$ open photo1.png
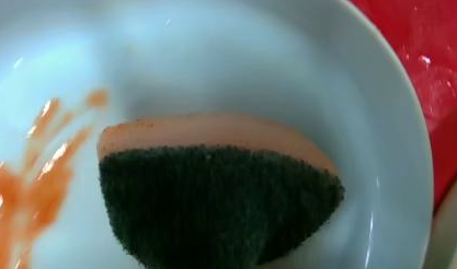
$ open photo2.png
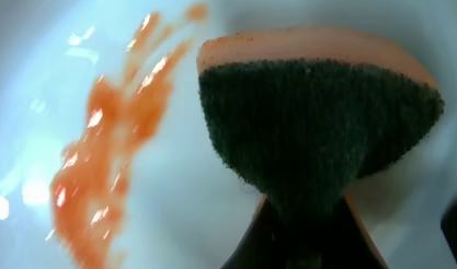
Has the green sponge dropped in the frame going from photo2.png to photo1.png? yes
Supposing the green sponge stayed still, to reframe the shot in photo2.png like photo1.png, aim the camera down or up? up
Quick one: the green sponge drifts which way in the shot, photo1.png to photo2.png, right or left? right
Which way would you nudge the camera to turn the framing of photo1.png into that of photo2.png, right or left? left
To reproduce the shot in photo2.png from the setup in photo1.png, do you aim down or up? down
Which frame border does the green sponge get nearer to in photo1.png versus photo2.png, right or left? left
